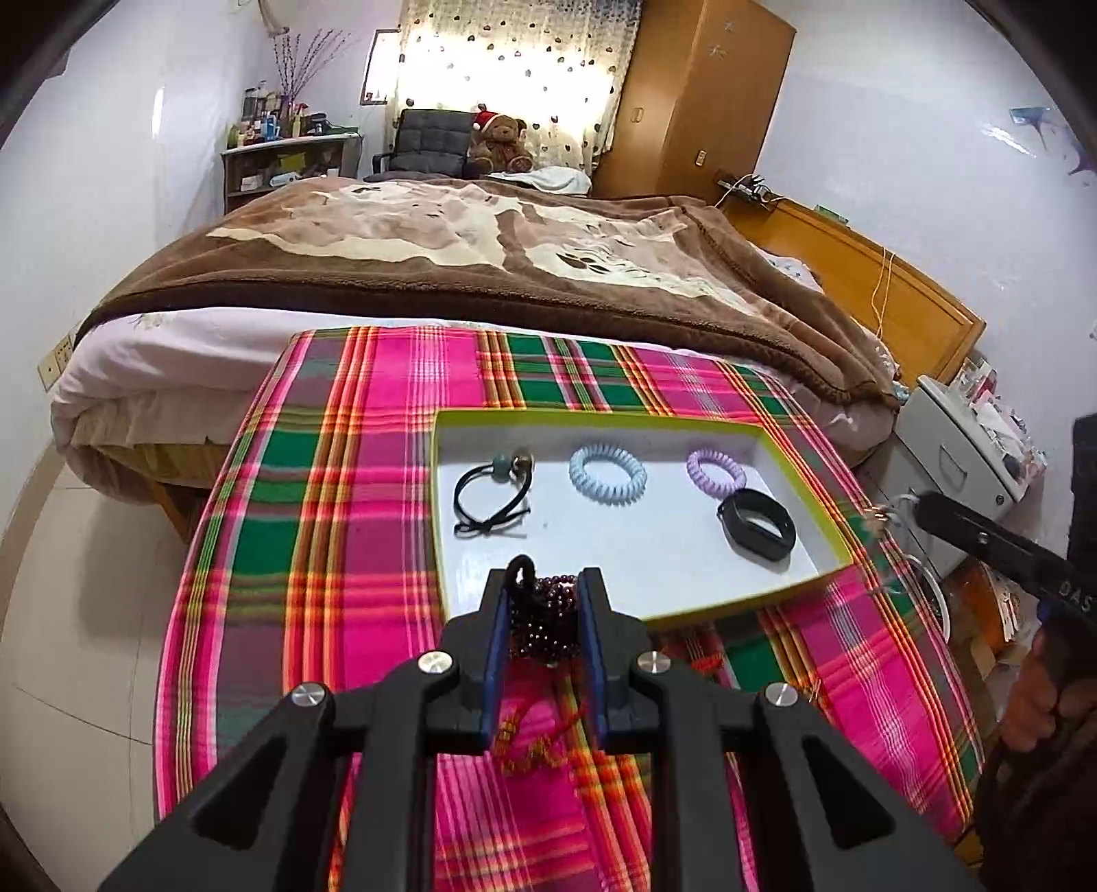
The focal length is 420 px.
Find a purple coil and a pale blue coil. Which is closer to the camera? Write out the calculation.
Purple coil: pixel (710, 456), depth ≈ 33.2 cm
Pale blue coil: pixel (611, 493), depth ≈ 27.4 cm
Depths: 27.4 < 33.2
Closer: pale blue coil
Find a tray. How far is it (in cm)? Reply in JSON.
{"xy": [668, 562], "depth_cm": 25.1}
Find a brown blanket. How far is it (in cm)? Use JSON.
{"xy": [341, 252], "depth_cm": 61.5}
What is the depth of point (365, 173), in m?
1.837
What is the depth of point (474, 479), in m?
0.267
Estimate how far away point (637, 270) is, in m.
0.935
